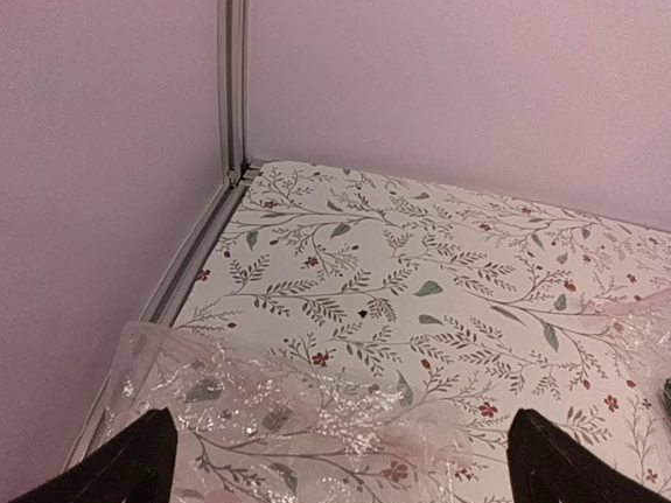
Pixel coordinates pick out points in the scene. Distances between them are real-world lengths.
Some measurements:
How far from the spot at (70, 378) is the spot at (447, 113)?

Just about 0.509 m.

From the camera's point of view, is the spot at (427, 226) more than 0.2 m away? Reply YES or NO.

YES.

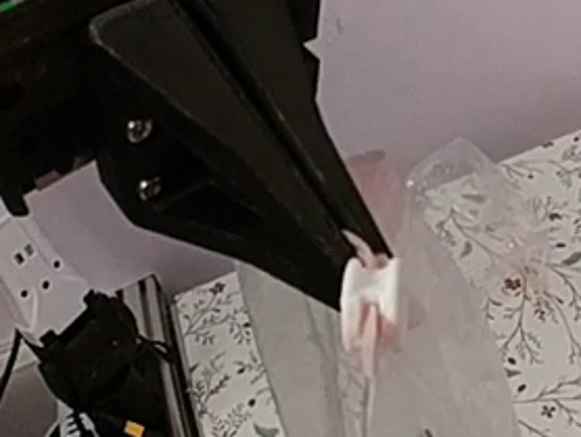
How far from the spot at (15, 88) is the spot at (32, 70)?

Just about 0.007 m.

From the camera's point of view, is the spot at (32, 70) more than 0.25 m away? Reply YES or NO.

NO.

